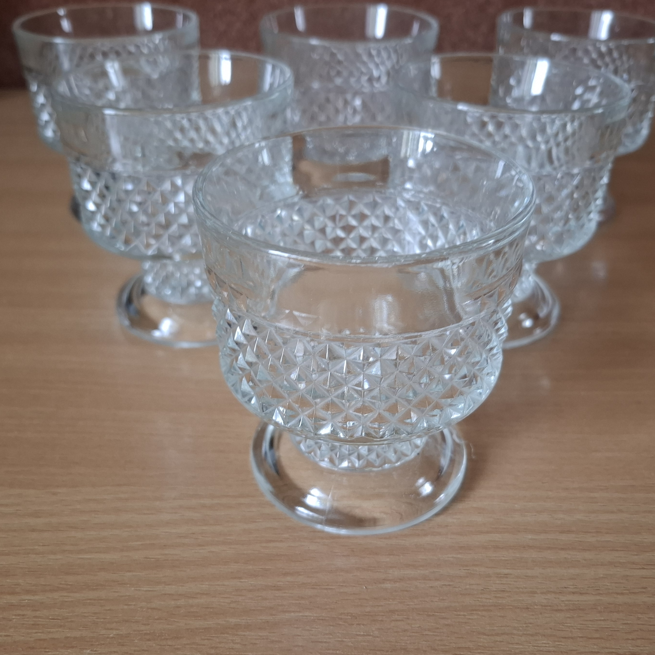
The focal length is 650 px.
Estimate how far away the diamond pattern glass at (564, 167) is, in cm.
25.7
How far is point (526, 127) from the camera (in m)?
0.216
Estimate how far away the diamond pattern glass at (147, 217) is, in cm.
25.4
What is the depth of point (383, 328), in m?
0.145
